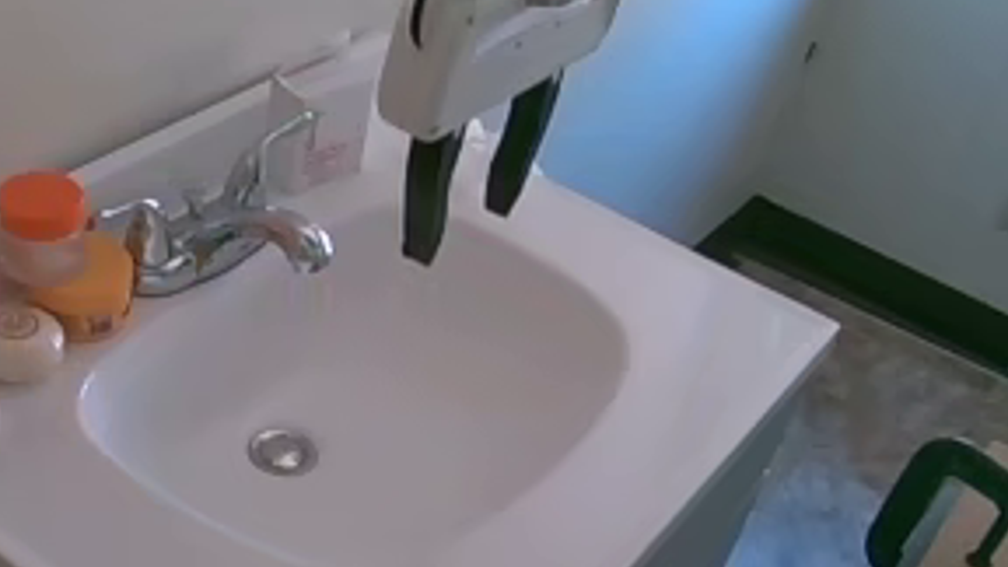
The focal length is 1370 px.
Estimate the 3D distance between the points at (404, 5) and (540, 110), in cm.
16.6
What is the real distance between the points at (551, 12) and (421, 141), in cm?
10.0
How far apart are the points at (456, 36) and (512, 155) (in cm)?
17.3
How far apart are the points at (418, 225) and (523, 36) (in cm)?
11.9
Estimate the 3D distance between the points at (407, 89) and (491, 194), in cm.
18.0
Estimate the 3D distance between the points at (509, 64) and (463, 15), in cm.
7.3
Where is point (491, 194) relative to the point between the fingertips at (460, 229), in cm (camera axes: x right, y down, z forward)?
2.2, -2.6, 2.3
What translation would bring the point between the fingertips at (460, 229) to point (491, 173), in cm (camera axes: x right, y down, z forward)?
2.1, -3.7, 1.6
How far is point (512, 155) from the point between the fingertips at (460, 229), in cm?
5.5
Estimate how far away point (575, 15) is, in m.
0.77
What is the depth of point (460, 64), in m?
0.68
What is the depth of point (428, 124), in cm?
69.1
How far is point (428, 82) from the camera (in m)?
0.68
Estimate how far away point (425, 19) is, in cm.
66.3
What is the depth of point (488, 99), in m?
0.73
